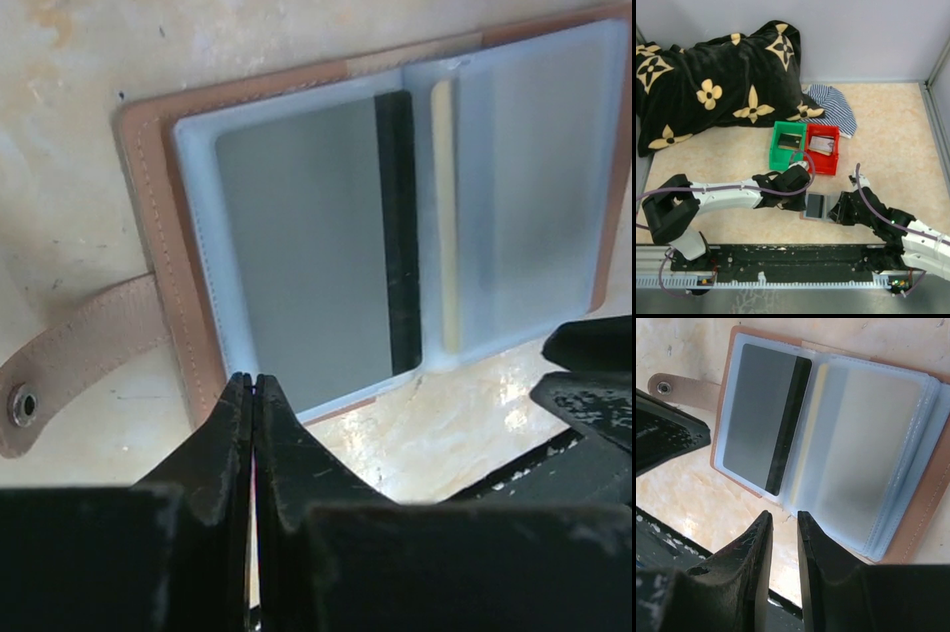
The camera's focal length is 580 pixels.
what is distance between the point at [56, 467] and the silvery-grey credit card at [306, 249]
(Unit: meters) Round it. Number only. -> 0.09
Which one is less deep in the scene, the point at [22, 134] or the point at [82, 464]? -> point at [22, 134]
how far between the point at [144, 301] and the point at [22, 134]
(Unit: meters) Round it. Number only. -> 0.05
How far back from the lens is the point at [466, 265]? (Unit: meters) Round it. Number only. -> 0.18
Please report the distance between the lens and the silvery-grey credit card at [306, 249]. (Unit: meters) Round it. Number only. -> 0.15
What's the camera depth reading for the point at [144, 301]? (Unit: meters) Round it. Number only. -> 0.15
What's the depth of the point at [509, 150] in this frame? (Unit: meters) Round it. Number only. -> 0.17
